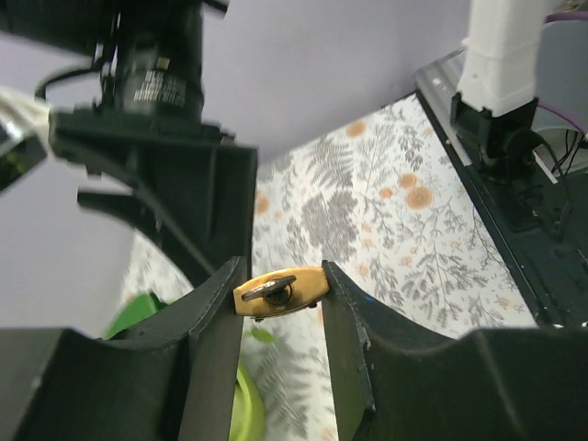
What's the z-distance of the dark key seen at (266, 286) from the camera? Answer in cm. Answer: Around 10.8 centimetres
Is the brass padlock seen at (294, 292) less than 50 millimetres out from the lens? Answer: No
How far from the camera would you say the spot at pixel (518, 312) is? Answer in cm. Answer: Around 41.0 centimetres
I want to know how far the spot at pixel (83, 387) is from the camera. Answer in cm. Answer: Around 3.7 centimetres
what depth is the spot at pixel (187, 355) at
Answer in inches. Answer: Around 2.5 inches
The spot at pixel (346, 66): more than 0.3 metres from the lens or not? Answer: Yes
